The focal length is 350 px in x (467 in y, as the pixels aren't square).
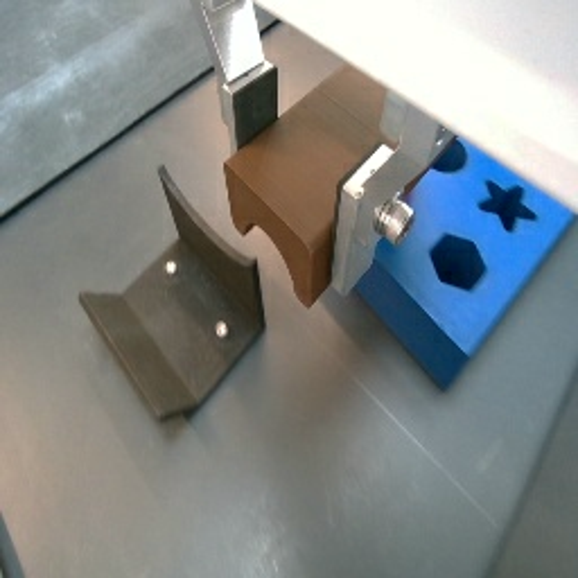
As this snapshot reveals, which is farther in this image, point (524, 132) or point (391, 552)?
point (391, 552)

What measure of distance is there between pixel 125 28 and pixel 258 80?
41.2cm

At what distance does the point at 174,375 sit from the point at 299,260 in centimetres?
20.0

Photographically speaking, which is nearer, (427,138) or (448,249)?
(427,138)

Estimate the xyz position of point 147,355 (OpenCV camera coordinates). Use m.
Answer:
(-0.111, 0.041, 0.290)

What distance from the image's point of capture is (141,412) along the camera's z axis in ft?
0.950

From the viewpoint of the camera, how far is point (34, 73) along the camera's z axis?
40.0cm

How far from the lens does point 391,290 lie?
0.285m

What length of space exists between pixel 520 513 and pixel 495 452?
34 mm

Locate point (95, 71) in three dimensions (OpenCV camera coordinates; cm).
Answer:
(-22.8, -20.1, 42.8)

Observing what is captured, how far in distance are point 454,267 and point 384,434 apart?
0.129 meters

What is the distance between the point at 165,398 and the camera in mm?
266

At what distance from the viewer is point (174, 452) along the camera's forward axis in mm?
274

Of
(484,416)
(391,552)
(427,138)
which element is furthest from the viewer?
(484,416)

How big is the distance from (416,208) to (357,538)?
0.665 ft

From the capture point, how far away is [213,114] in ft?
1.503

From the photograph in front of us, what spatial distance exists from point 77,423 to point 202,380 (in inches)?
4.15

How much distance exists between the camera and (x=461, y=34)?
2.52 inches

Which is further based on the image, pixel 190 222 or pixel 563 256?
pixel 563 256

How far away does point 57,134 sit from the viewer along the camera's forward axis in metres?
0.410

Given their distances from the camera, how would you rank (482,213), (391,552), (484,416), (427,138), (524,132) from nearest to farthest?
(524,132), (427,138), (391,552), (484,416), (482,213)

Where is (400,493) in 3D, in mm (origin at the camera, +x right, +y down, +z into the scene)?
(86, 111, 254)

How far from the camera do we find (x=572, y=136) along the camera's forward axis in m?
0.057
